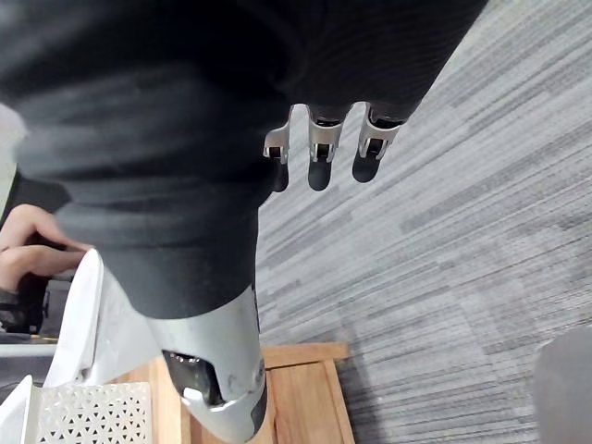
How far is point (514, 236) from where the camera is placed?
1.624 ft

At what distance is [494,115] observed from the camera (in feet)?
1.83

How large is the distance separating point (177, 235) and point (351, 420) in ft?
2.36

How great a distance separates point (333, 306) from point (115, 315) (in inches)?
25.25

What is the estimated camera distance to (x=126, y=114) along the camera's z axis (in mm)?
42

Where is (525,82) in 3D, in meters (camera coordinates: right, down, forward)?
(0.456, -0.288, 0.532)

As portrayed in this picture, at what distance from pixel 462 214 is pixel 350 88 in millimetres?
591

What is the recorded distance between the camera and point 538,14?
21.20 inches

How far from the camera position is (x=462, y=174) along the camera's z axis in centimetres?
57.5

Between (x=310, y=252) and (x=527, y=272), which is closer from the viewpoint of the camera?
(x=527, y=272)

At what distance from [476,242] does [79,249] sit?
73.30 inches

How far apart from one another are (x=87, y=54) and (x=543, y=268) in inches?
24.49

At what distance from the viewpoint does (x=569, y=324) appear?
1.388ft

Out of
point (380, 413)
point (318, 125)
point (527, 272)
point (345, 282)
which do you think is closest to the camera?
point (318, 125)

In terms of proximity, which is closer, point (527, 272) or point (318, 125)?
point (318, 125)

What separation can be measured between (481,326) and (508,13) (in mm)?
650

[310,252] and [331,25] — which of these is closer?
[331,25]

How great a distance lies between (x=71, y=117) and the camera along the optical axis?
4.2cm

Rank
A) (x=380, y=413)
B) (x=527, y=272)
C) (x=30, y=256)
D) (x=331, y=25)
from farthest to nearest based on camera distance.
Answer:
(x=30, y=256), (x=380, y=413), (x=527, y=272), (x=331, y=25)

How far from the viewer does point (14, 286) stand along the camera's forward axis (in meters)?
1.29

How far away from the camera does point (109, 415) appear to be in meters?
0.32

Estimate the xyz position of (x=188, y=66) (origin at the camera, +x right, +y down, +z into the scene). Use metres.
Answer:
(-0.014, -0.023, 0.039)

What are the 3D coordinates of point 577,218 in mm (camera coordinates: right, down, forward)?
(466, -21, 445)
